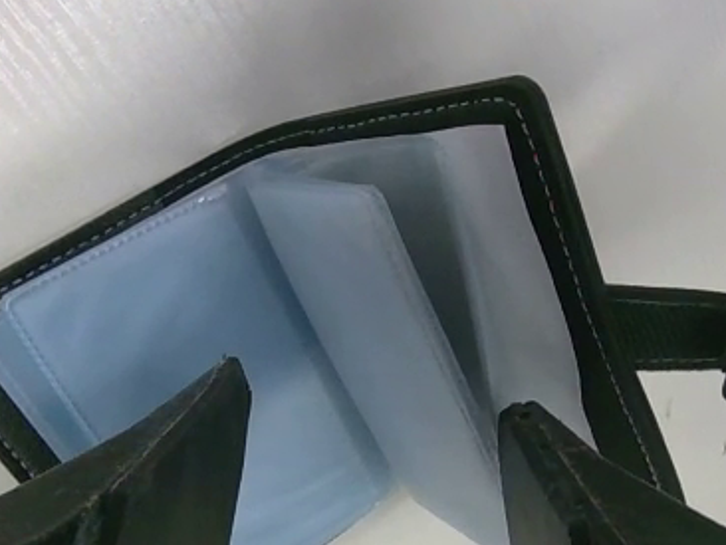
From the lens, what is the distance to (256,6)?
6.78 inches

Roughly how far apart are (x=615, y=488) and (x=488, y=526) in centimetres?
8.4

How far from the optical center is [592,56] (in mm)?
207

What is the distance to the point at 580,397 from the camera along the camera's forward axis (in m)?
0.148

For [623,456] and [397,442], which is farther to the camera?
[397,442]

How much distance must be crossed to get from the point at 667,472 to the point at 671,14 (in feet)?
0.426

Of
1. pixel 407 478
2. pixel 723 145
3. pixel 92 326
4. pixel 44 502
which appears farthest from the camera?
pixel 723 145

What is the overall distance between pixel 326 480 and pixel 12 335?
0.266 feet

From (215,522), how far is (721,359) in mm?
90

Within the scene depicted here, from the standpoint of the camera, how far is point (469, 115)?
0.429 ft

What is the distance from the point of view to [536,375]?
14.8cm

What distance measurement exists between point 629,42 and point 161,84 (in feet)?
0.407

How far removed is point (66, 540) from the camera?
0.266 feet

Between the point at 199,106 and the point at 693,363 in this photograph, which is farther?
the point at 199,106

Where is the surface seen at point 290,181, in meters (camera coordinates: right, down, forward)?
(-0.014, -0.018, 0.160)

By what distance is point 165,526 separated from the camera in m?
0.102

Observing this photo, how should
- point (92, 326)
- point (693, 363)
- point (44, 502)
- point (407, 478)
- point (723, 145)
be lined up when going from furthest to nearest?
1. point (723, 145)
2. point (407, 478)
3. point (92, 326)
4. point (693, 363)
5. point (44, 502)

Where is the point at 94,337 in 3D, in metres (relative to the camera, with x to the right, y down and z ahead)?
(-0.057, 0.014, 0.167)

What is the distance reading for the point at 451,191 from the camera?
136 mm

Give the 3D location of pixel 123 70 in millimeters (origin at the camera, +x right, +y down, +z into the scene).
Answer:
(-49, -41, 165)

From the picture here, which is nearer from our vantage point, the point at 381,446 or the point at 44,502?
the point at 44,502

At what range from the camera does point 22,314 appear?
16.2 centimetres

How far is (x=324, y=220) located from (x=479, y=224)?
3.1 centimetres
